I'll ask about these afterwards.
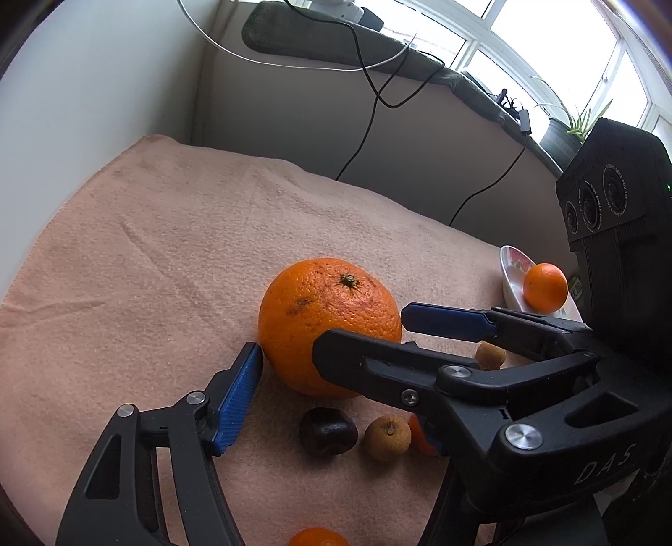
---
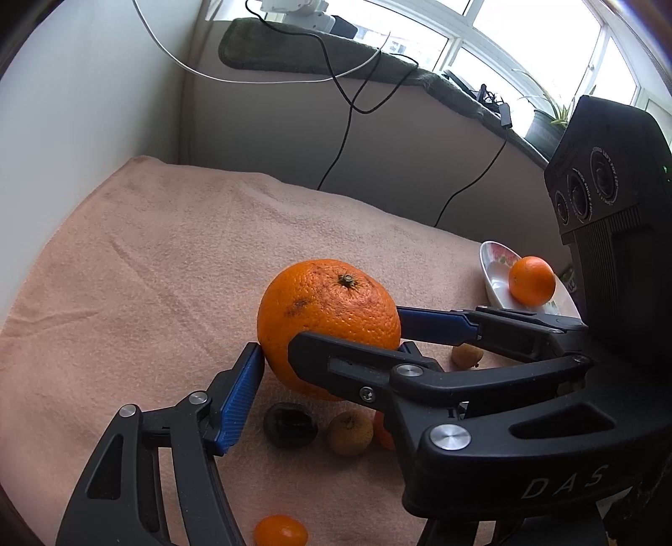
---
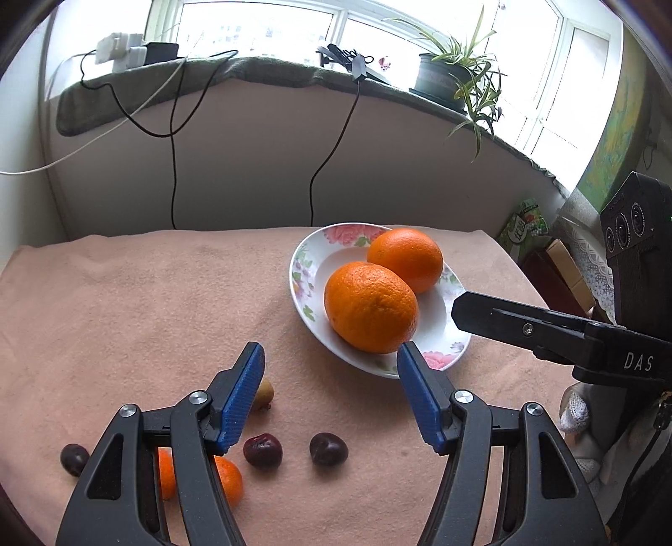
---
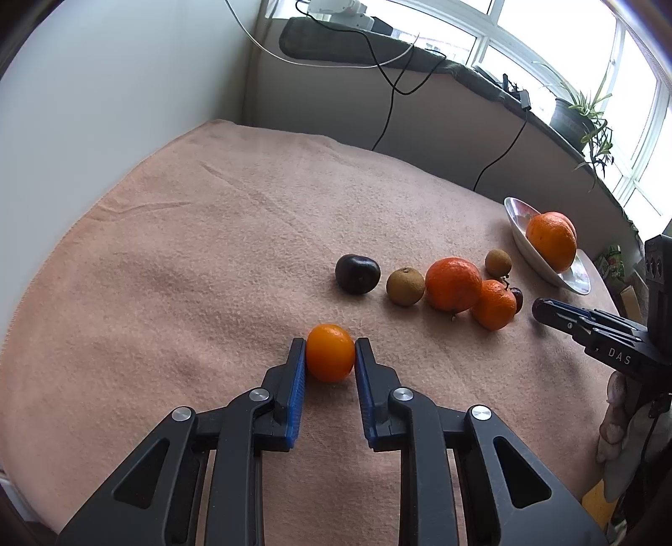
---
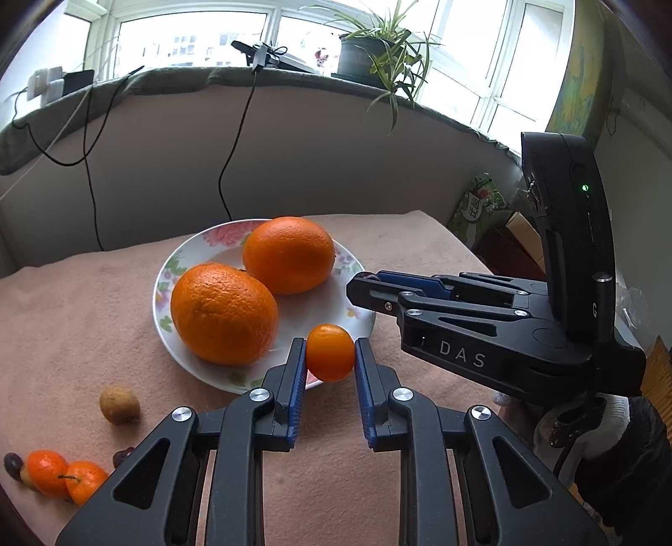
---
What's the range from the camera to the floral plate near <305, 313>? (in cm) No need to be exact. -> 22
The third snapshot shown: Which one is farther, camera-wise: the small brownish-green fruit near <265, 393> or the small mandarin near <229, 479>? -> small brownish-green fruit
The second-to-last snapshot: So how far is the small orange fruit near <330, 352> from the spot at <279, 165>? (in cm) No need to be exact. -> 21
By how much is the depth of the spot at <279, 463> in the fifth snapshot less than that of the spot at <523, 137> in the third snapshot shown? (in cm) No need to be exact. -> 121
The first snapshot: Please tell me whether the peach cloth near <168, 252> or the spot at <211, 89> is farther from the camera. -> spot at <211, 89>
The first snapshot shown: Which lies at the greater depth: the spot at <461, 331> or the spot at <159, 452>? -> spot at <461, 331>
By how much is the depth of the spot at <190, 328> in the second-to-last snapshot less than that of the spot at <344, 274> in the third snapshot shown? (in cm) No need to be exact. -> 5
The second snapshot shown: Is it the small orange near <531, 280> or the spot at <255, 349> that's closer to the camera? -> spot at <255, 349>
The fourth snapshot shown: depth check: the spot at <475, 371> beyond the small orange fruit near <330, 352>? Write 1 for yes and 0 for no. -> 1
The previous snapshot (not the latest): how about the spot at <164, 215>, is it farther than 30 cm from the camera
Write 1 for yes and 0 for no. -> 0
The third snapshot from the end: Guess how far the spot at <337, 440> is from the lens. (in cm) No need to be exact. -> 14
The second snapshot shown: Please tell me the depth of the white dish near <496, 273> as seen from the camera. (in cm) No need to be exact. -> 29
